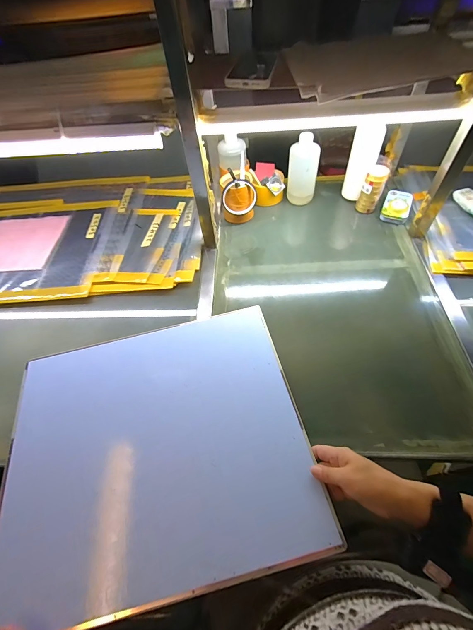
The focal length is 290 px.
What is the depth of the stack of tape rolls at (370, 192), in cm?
72.5
